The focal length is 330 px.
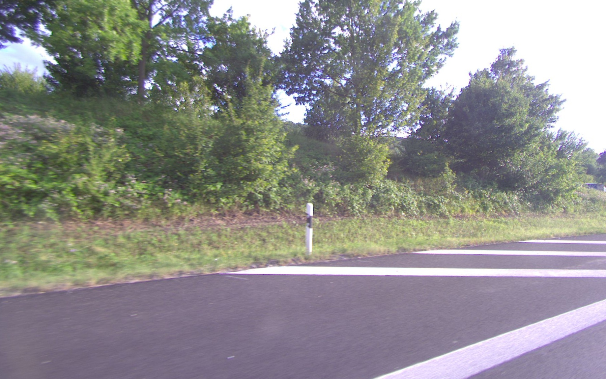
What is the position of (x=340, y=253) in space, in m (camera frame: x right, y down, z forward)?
(0.78, 1.27, 6.89)

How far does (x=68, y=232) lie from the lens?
7.10 m

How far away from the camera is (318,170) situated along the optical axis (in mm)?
11279

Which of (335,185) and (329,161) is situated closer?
(335,185)

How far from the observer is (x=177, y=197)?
28.3 ft

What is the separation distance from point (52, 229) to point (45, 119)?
12.9 ft

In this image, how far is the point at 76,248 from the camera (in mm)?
6570

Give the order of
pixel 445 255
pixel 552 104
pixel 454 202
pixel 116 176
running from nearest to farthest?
1. pixel 445 255
2. pixel 116 176
3. pixel 454 202
4. pixel 552 104

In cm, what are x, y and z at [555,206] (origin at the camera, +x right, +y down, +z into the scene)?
(1380, 91, 1772)

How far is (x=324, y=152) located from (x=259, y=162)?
4.88 metres

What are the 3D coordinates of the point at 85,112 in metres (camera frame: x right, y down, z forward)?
(-6.82, -2.31, 10.64)

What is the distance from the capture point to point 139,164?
8.98 metres

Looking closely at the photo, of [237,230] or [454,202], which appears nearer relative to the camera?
[237,230]

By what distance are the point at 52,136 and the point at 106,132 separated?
124 cm

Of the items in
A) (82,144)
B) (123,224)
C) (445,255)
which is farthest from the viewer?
(82,144)

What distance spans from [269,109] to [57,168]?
556cm

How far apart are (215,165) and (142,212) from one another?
273cm

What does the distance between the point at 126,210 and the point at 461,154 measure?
16.0 m

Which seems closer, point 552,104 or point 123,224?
point 123,224

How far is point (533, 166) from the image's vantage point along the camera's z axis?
17.3 meters

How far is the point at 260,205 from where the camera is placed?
382 inches

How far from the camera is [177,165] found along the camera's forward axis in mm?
9211

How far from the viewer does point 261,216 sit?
9527 mm
